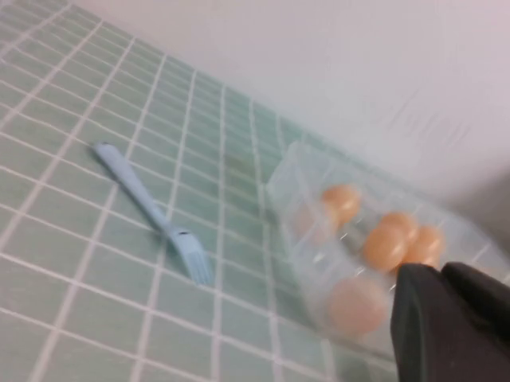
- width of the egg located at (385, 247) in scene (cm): 4.2
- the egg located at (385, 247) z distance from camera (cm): 49.6
